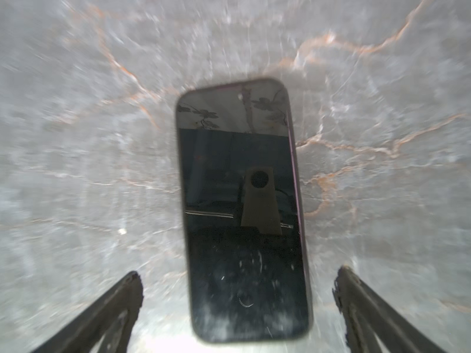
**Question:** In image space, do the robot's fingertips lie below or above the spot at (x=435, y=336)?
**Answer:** Above.

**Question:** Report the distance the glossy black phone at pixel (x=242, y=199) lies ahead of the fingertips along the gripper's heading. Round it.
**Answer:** 0.04 metres.

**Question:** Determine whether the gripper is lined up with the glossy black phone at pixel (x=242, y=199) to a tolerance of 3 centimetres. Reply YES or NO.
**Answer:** YES.

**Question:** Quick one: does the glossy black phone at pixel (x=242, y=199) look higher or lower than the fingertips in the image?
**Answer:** Higher.

